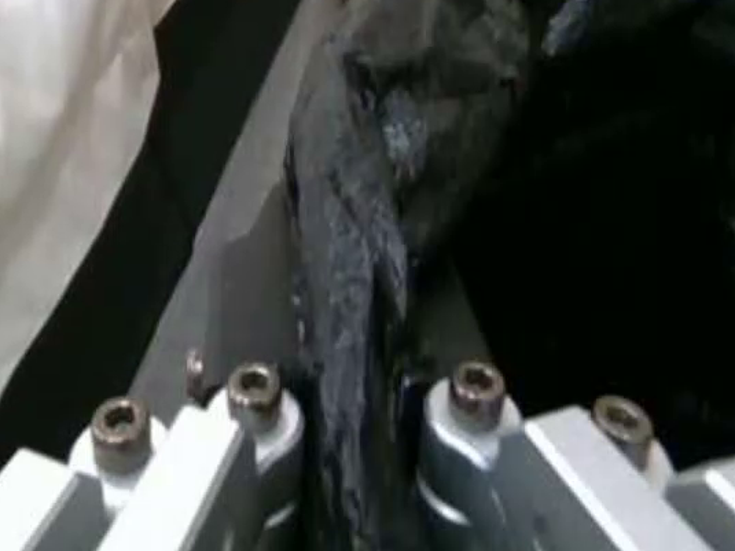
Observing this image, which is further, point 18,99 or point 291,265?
point 18,99

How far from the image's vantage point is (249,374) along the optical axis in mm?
96

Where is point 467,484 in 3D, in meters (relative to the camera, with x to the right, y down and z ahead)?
(0.013, 0.021, 0.094)

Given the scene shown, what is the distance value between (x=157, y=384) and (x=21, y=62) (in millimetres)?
199

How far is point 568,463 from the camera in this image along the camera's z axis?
82 millimetres

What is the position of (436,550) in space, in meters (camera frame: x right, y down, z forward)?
(0.009, 0.029, 0.099)

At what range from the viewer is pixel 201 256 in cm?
46.1

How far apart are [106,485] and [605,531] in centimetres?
6.0

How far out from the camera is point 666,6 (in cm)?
14.7

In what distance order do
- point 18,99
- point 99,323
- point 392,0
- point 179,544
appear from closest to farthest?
point 179,544 < point 392,0 < point 18,99 < point 99,323

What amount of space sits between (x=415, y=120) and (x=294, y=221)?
25mm

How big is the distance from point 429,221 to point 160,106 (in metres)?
0.338

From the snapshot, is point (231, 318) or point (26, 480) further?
point (231, 318)

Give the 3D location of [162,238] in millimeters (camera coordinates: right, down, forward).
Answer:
(-131, -17, 413)

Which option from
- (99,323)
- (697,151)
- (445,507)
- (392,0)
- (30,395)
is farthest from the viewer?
(99,323)

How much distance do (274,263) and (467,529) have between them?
1.79 inches

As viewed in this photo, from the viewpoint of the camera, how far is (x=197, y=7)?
18.12 inches

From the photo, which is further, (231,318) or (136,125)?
(136,125)

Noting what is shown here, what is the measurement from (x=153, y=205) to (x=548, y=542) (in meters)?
0.358

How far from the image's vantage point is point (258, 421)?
0.093m

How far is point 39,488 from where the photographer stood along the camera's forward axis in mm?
77

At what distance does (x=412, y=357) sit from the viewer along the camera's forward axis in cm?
10.2

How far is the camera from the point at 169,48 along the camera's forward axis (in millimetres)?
425
